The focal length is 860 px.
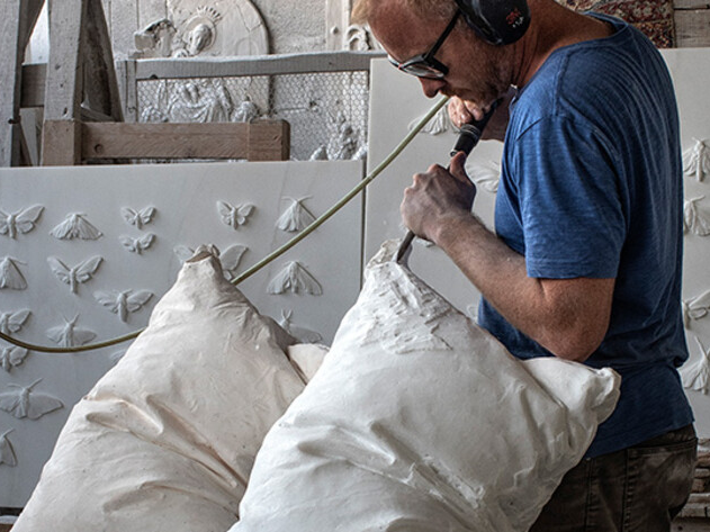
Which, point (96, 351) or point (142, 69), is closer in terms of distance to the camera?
point (96, 351)

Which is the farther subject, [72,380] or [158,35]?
[158,35]

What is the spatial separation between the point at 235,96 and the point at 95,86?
2.36 meters

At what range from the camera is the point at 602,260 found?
1020mm

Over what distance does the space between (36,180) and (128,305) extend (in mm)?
543

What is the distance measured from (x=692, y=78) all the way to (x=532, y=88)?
1.54 m

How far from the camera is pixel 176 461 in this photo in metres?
1.27

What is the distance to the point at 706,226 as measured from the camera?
2408 millimetres

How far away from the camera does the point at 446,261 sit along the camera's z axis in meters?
2.54

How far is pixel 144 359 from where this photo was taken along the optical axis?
1408 millimetres

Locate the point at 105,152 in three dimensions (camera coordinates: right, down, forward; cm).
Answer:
(-90, -41, 308)

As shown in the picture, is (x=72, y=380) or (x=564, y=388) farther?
(x=72, y=380)

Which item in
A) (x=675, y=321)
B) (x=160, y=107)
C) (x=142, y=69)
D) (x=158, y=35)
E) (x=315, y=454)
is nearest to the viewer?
(x=315, y=454)

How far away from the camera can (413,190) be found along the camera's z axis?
129 centimetres

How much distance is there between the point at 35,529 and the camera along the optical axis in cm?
122

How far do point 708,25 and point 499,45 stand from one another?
255 cm

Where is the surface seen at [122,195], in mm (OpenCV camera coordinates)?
(-774, -236, 2842)

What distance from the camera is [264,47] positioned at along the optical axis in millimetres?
6618

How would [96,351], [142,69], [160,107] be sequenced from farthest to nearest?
1. [160,107]
2. [142,69]
3. [96,351]

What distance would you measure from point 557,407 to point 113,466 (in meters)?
0.67

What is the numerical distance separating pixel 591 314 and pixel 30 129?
4.21 m

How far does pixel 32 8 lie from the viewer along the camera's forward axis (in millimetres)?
3612

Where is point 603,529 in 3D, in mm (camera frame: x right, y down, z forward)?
(336, 356, 1157)
